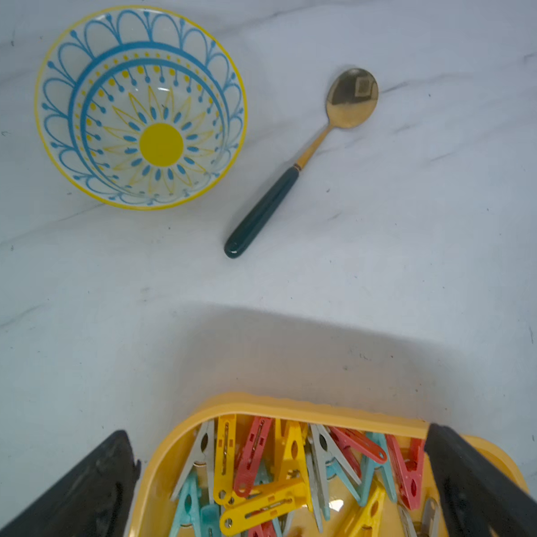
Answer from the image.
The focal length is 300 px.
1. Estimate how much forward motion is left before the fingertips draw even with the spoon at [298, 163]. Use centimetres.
19.1 centimetres
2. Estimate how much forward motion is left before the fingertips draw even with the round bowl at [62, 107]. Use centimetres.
14.5 centimetres
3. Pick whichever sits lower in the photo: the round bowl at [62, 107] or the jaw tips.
The jaw tips
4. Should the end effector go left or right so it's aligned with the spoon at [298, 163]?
Right
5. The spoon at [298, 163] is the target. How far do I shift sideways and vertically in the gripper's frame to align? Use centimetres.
Right by 2.3 centimetres, up by 5.0 centimetres
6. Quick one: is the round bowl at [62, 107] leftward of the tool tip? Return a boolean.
True
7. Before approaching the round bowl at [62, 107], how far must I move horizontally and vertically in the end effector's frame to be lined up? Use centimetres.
Left by 12.8 centimetres, up by 8.8 centimetres
